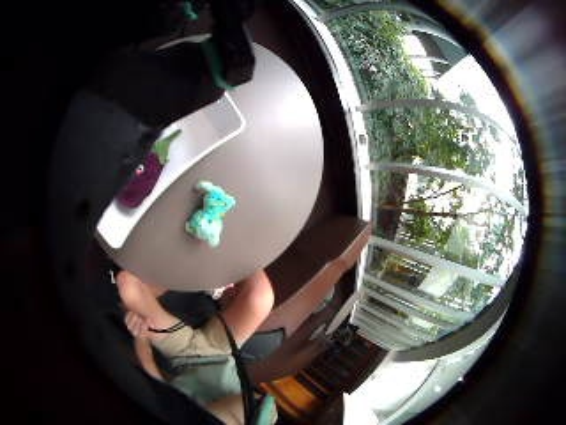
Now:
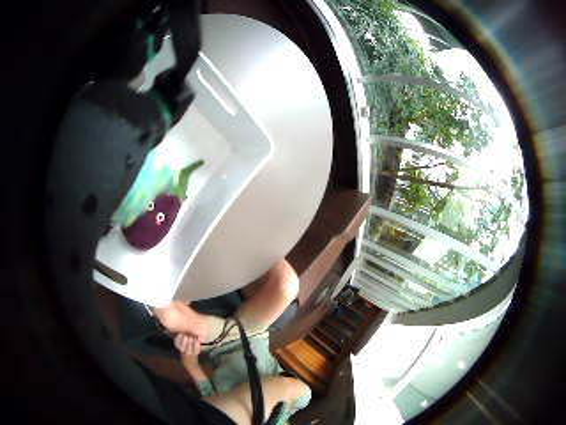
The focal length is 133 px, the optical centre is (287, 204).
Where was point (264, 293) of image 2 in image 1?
[234, 306]
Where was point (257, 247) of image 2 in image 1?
[232, 244]
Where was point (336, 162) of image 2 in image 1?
[335, 190]
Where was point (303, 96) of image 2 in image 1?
[292, 108]
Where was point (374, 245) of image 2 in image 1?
[376, 280]
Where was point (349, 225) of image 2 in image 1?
[346, 250]
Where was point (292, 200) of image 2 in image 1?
[276, 203]
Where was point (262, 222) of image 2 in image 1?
[241, 217]
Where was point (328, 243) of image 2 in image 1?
[321, 266]
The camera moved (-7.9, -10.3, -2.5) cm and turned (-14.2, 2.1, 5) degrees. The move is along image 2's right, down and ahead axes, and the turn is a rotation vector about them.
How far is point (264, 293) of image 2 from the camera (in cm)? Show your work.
Same point in image 1: (234, 306)
Lens distortion: too large to triangulate
Depth ~ 51.4 cm
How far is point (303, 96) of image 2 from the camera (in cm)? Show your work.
Same point in image 1: (292, 108)
Lens distortion: too large to triangulate
Depth ~ 34.7 cm
